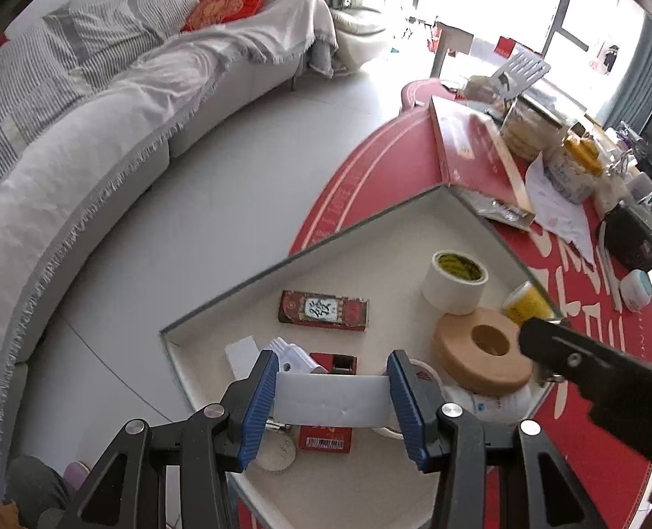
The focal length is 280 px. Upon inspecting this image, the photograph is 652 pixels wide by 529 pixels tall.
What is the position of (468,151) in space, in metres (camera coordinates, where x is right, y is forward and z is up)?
(0.194, 0.326, 0.160)

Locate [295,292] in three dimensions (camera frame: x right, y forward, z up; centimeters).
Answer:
(-2.3, 21.2, -2.1)

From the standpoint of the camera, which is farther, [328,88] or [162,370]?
[328,88]

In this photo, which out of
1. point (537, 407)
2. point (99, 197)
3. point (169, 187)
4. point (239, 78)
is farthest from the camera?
point (169, 187)

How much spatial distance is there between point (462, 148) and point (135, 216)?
3.278ft

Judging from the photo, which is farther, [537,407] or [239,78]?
[239,78]

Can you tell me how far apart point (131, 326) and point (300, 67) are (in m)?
1.32

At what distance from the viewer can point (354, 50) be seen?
4.112ft

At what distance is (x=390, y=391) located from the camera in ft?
0.35

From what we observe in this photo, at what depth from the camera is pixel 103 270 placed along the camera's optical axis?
70.3 centimetres

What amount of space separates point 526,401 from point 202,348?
24.8 centimetres

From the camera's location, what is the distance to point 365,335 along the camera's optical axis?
20.5 cm

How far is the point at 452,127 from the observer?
363mm

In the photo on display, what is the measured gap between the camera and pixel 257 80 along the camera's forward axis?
0.91 metres

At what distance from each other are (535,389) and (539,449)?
171 millimetres

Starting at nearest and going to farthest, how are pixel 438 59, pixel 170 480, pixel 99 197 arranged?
1. pixel 170 480
2. pixel 99 197
3. pixel 438 59

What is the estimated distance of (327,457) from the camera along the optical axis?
0.512 ft

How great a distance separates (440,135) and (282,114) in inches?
42.82

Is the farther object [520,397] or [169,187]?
[169,187]

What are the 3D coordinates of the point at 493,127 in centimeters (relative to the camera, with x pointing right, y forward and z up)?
(29.6, 39.1, 25.3)

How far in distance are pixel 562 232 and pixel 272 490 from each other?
0.46 m

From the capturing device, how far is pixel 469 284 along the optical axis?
0.18 meters

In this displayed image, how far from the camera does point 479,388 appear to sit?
144 mm
